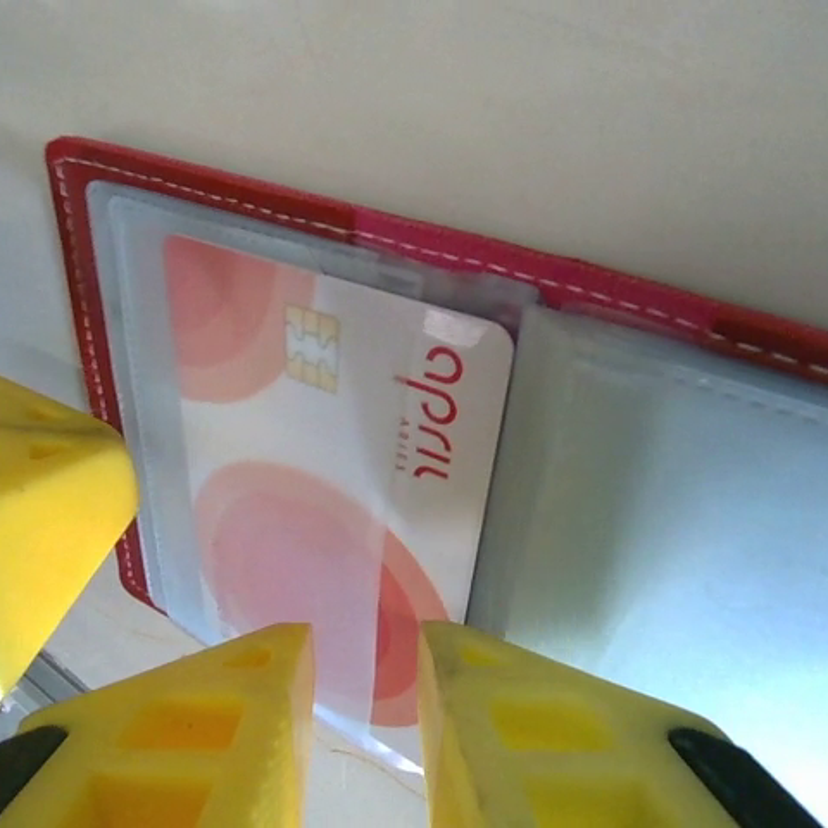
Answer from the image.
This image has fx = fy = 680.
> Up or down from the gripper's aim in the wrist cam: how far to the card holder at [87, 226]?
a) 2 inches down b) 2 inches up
b)
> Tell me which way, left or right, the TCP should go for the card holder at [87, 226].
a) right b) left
b)
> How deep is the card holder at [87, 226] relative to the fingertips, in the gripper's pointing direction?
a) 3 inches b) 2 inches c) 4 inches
b)
